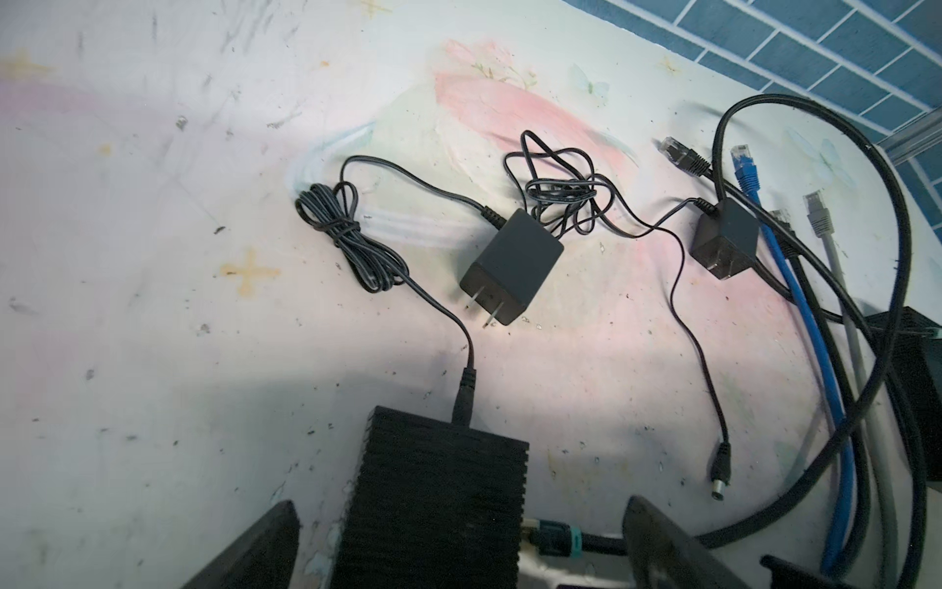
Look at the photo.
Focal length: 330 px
Prompt: If you removed whichever of the loose barrel connector at pixel (x=721, y=479) or the teal clip at pixel (x=576, y=543) is further left in the image, which would remain?
Response: the loose barrel connector

Prompt: With only the camera's flash as light, would the loose barrel connector at pixel (x=721, y=479) receive less flash light than the switch at pixel (x=433, y=499)?
Response: yes

Prompt: If you cut the photo vertically between the switch at pixel (x=433, y=499) and the teal clip at pixel (x=576, y=543), would the teal clip at pixel (x=576, y=543) be on the right-hand piece?
Response: yes

Prompt: To centre the loose barrel connector at pixel (x=721, y=479) in view, should the wrist camera pan left or right?
Response: right

